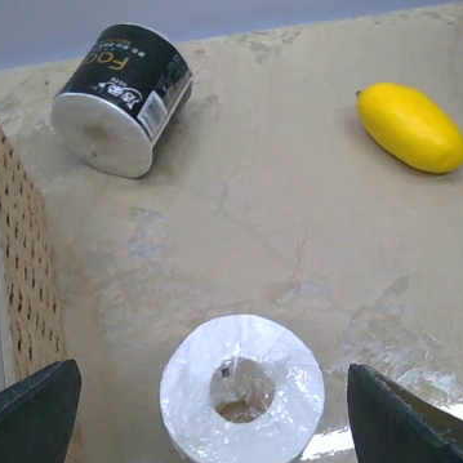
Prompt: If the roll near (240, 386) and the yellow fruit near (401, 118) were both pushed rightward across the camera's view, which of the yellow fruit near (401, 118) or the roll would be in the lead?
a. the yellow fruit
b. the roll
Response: a

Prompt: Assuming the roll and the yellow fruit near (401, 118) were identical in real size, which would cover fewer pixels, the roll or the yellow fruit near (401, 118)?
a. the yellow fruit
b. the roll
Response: a

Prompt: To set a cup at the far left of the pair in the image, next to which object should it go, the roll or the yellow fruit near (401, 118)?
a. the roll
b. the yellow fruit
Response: a

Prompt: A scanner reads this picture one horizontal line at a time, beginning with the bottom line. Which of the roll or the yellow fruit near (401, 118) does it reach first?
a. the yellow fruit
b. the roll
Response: b

